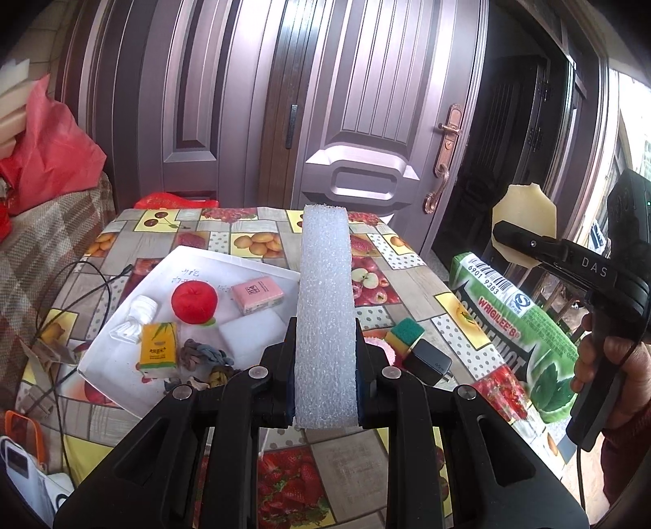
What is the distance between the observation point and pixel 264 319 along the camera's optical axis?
1.149ft

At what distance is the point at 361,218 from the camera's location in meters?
0.762

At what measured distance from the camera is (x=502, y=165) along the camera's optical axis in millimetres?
1416

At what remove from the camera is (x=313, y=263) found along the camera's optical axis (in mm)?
90

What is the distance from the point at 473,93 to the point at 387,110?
49.1 cm

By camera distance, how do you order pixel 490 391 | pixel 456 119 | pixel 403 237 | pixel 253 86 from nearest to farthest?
pixel 490 391 < pixel 253 86 < pixel 456 119 < pixel 403 237

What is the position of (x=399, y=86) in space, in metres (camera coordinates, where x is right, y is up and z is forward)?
(0.301, 0.701, 0.760)

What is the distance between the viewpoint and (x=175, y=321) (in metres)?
0.326

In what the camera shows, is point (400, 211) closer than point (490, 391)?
No

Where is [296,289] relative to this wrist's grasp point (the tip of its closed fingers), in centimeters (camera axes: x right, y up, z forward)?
(-4.5, -0.4, 30.5)

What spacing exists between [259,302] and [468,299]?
0.660 meters

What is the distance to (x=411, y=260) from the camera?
0.617 meters

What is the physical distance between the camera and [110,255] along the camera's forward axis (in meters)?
0.394

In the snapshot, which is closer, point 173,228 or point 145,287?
point 145,287

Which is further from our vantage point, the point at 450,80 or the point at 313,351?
the point at 450,80

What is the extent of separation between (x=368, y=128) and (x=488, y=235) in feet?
4.490

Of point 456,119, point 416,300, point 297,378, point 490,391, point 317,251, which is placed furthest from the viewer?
point 456,119

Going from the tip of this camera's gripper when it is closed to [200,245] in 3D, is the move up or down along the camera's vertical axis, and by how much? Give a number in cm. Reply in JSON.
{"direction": "up", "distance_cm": 8.1}

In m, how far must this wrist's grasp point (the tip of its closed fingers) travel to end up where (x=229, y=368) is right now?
0.202

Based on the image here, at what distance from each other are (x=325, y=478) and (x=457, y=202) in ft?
7.700

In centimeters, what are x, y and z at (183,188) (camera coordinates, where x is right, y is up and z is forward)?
(-52.9, 29.9, 81.8)

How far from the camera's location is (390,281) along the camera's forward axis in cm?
53.4

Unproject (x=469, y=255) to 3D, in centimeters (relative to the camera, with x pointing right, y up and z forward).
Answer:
(50.5, 3.7, 75.5)

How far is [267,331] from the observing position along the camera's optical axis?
33.5 cm

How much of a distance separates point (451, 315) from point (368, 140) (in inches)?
28.82

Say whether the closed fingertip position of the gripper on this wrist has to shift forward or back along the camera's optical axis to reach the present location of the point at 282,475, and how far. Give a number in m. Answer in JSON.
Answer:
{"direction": "forward", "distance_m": 0.064}

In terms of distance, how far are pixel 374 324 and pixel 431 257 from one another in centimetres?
207.7
